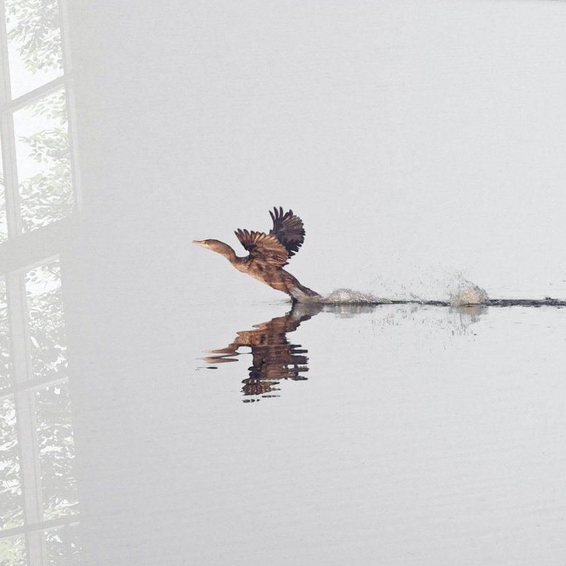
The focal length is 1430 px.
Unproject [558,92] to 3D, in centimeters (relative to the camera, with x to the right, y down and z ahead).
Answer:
(27, -19, 141)

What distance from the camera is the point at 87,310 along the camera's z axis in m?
1.25

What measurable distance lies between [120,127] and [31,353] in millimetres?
215

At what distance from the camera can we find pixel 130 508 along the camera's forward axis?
124 cm

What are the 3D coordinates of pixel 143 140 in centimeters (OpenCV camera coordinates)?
(-12, -13, 127)

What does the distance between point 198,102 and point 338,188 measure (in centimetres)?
15

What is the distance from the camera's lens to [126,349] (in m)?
1.25

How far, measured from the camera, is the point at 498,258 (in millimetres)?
1373

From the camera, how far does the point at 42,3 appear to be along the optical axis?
49.4 inches

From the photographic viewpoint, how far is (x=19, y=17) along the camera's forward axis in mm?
1248

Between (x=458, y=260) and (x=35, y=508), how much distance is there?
0.46m

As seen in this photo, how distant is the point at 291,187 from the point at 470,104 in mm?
200

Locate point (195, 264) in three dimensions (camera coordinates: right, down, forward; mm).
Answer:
(-78, -16, 1282)

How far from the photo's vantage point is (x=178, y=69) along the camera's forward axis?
1.29 meters

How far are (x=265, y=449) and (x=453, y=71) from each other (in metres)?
0.40

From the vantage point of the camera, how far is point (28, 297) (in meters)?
1.23

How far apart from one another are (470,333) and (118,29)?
430mm

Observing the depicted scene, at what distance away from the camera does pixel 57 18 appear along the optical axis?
1.26m
